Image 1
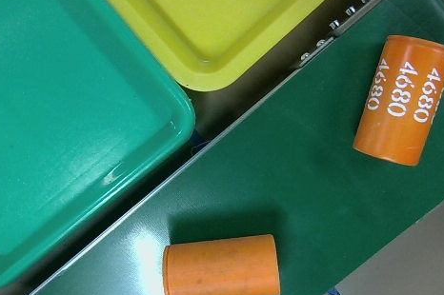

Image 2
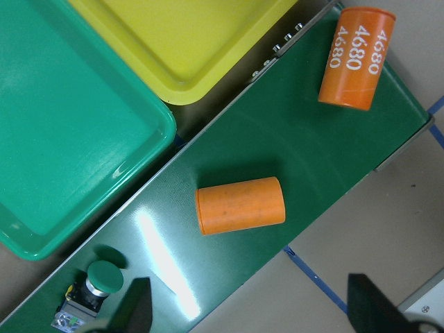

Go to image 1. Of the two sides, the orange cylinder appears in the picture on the right.
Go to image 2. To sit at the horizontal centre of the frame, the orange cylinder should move left.
